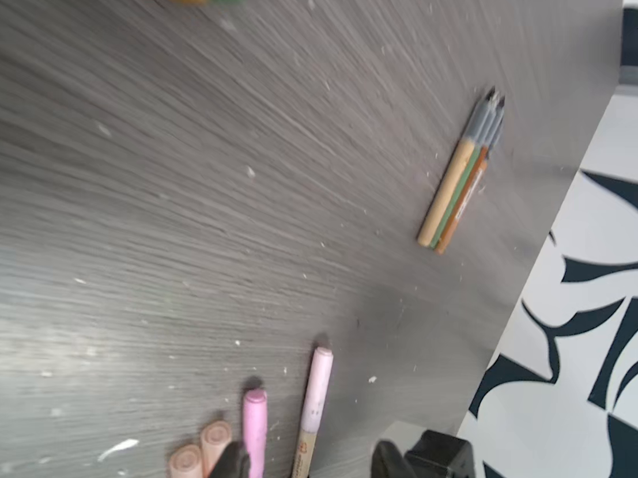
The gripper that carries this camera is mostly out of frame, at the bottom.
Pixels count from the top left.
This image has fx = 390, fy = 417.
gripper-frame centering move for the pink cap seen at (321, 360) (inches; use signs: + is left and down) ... [-0.5, 3.4]
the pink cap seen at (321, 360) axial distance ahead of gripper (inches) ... 5.1
